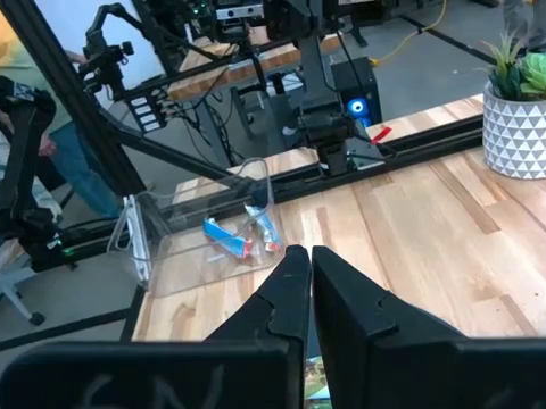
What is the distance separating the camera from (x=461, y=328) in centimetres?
40.3

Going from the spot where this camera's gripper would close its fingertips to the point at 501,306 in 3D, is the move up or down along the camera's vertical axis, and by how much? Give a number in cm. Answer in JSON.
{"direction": "down", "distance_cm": 9.7}

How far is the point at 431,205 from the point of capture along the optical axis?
0.567m

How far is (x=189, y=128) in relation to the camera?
181.7 centimetres

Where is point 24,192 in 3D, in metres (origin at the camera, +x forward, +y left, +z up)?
(0.688, 0.458, 0.022)

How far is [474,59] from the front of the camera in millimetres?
2889

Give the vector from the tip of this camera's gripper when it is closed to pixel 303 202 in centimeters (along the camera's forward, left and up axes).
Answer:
(56.7, -4.2, 2.1)

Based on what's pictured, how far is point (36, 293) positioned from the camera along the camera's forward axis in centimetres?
217.9

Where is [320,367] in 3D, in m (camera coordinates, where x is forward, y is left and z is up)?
(0.371, -0.047, -0.164)

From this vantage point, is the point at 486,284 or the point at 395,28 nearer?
the point at 486,284

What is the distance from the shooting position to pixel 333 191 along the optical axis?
67.6 cm

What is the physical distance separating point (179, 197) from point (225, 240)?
225 mm

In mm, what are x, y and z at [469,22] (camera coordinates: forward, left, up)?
(3617, -1963, 1825)

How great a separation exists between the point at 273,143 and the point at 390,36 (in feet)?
7.881

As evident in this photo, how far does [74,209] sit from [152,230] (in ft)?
8.959

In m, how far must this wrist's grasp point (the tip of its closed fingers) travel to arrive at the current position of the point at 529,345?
0.075

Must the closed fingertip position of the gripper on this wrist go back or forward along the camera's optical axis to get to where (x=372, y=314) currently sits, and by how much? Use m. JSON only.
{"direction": "back", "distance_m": 0.043}

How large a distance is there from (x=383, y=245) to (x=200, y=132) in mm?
1433

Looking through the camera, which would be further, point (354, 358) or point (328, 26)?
point (328, 26)

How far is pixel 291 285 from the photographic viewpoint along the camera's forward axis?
7.8 centimetres

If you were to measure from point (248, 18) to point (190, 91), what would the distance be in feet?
4.361

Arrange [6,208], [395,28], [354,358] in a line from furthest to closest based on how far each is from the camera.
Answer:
[395,28]
[6,208]
[354,358]

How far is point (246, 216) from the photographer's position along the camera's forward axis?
0.689 metres

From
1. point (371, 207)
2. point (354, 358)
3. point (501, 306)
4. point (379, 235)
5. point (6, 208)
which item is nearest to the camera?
point (354, 358)

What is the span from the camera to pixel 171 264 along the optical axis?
585mm

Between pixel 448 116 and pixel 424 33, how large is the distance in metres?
3.588

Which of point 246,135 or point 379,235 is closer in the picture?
point 379,235
